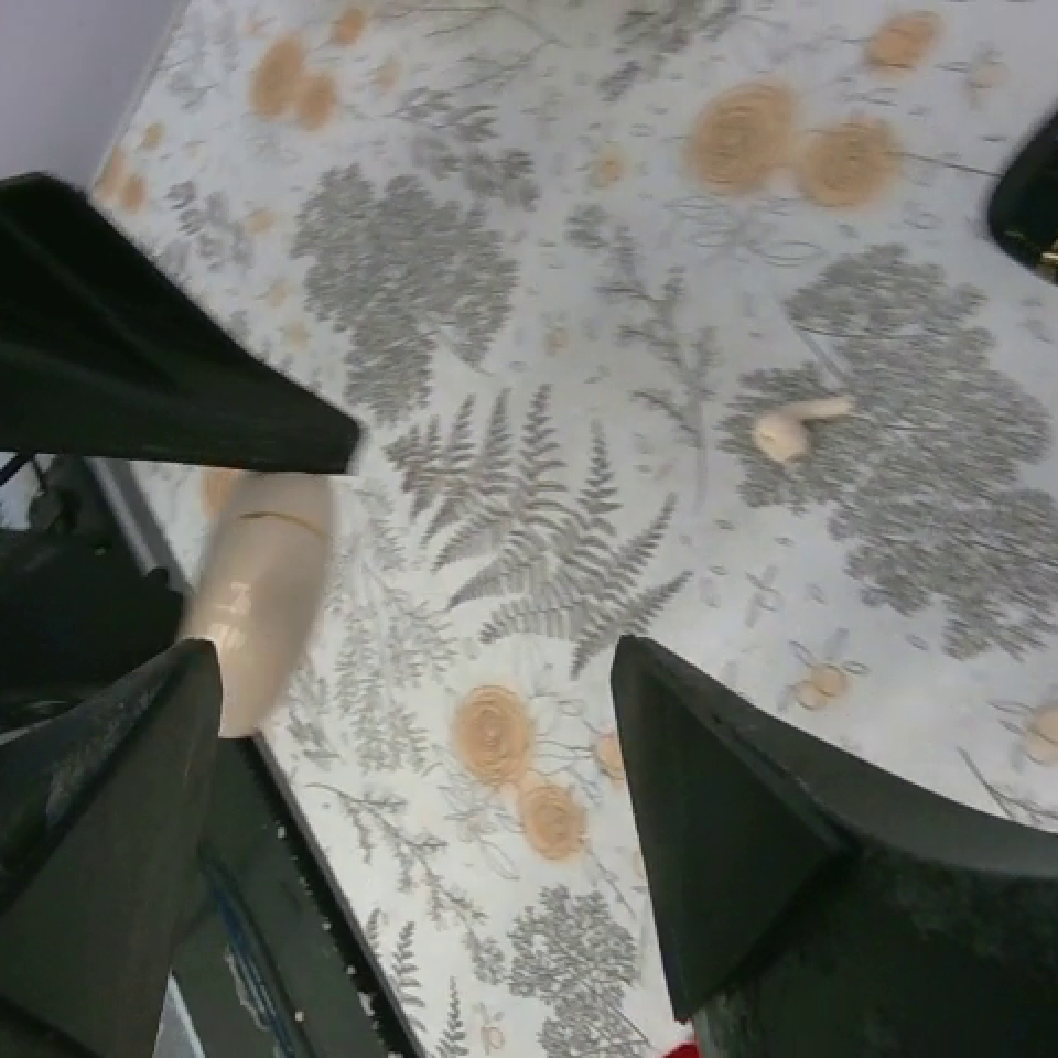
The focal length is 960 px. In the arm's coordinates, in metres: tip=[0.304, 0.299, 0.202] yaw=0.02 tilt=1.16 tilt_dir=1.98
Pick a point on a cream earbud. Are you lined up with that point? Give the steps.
Cream earbud: at (252, 611)
Spot straight below the gripper: (841, 660)
Offset right in the image ~ -0.032 m
Offset up in the image ~ 0.009 m
Image right, in the arm's axes = (cos(yaw), sin(yaw)) = (cos(0.02), sin(0.02)) = (1.000, 0.020)
Image up, in the arm's axes = (-sin(yaw), cos(yaw)) = (-0.020, 1.000)
Move = offset right * image right + offset up * image up = -0.032 * (1.000, 0.020) + 0.009 * (-0.020, 1.000) = (-0.032, 0.008) m
New position = tip + move = (0.304, 0.299) + (-0.032, 0.008) = (0.272, 0.307) m
Distance to move = sqrt((-0.032)**2 + 0.008**2) = 0.033 m
Lined up (within 0.02 m)? 0.033 >= 0.02, so no
